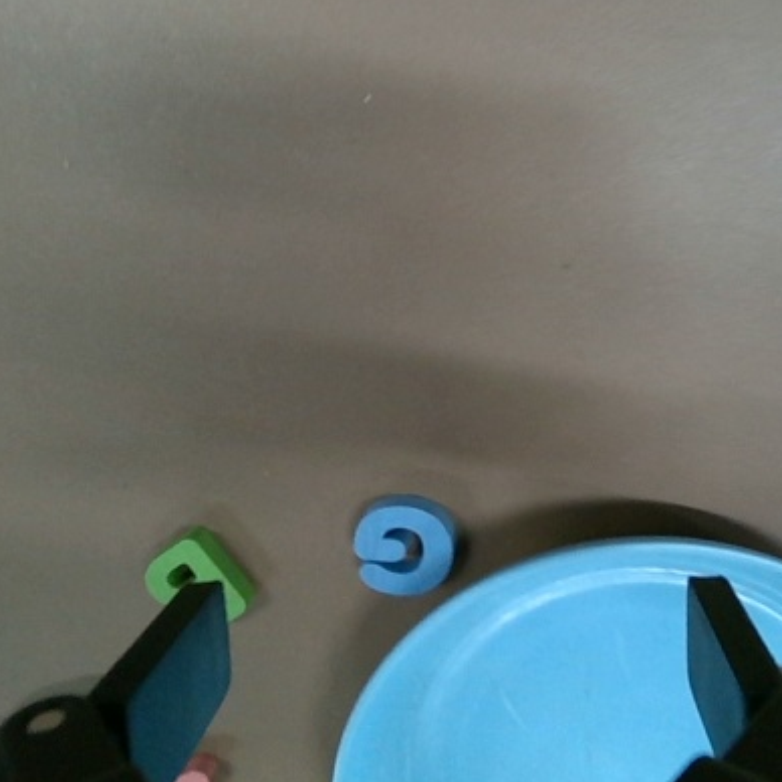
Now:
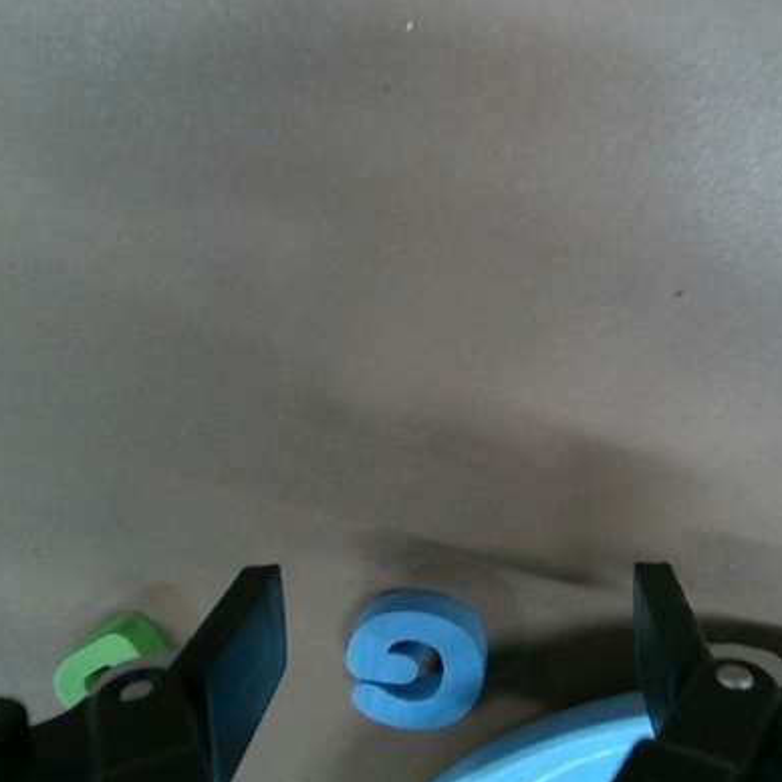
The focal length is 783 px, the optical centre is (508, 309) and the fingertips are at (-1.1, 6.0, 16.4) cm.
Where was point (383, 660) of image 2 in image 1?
[380, 543]
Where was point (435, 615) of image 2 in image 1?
[416, 508]
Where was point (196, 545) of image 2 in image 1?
[241, 473]
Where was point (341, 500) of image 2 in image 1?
[345, 430]
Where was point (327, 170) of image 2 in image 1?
[318, 198]
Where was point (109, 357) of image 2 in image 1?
[174, 339]
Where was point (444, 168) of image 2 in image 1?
[399, 192]
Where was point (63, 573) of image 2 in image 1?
[146, 501]
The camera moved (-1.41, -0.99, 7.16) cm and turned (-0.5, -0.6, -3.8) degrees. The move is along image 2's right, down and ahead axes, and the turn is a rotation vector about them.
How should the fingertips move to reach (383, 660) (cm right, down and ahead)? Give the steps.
Same point in image 1: (380, 543)
Lens distortion: small
Corrected for the turn = (380, 543) rotated by (0.5, 0.6, 3.8) degrees = (374, 527)
Parallax in y = 527 - 660 = -133 px
Pixels from centre = 527 - 309 = 218 px
Depth = (focal length * move down - pixels from centre * move ahead) / parallax = (783 * (-0.99) - 218 * 7.16) / (-133) = (-775.17 - 1560.88) / (-133) = -2336.05 / (-133) = 17.6 cm
Right of the camera = (x - centre x) * depth / focal length = (383 - 508) * 17.6 / 783 = -2.8 cm
Down from the camera = (y - centre y) * depth / focal length = (660 - 309) * 17.6 / 783 = 7.9 cm
Offset = (right, down, depth) - fingertips = (-2.8, 7.9, 17.6) - (-1.1, 6.0, 16.4) = (-1.7, 1.9, 1.2) cm
Is that point where the fingertips would close? no
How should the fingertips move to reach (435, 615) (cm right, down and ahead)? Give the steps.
Same point in image 1: (416, 508)
Lens distortion: small
Corrected for the turn = (416, 508) rotated by (0.5, 0.6, 3.8) degrees = (412, 494)
Parallax in y = 494 - 615 = -121 px
Pixels from centre = 494 - 309 = 185 px
Depth = (focal length * move down - pixels from centre * move ahead) / parallax = (783 * (-0.99) - 185 * 7.16) / (-121) = (-775.17 - 1324.6) / (-121) = -2099.77 / (-121) = 17.4 cm
Right of the camera = (x - centre x) * depth / focal length = (435 - 508) * 17.4 / 783 = -1.6 cm
Down from the camera = (y - centre y) * depth / focal length = (615 - 309) * 17.4 / 783 = 6.8 cm
Offset = (right, down, depth) - fingertips = (-1.6, 6.8, 17.4) - (-1.1, 6.0, 16.4) = (-0.5, 0.8, 1.0) cm
Is that point where the fingertips would close? maybe
